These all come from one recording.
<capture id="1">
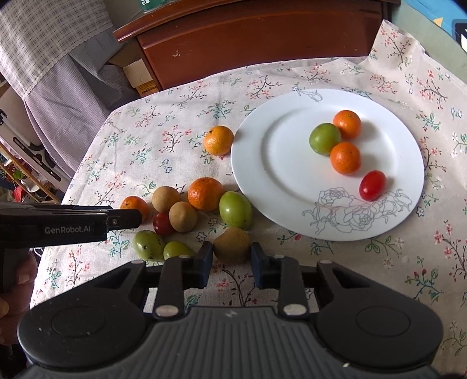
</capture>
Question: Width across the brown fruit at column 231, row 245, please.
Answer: About 27 mm

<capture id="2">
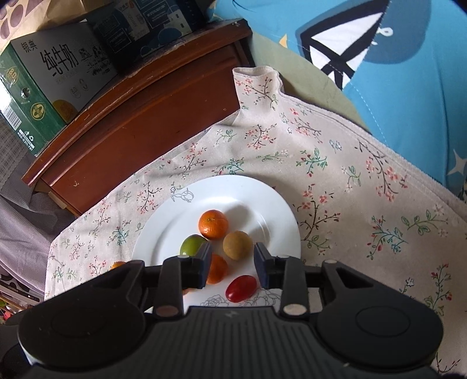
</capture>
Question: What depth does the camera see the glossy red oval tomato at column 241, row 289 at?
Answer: About 177 mm

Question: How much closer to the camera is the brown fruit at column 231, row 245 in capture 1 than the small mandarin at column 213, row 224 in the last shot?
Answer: 84 mm

